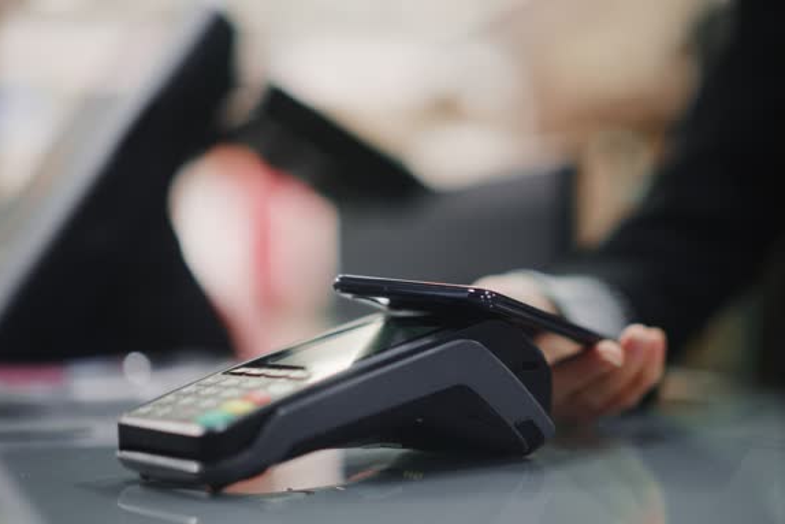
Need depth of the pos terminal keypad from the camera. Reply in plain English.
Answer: Around 18 inches.
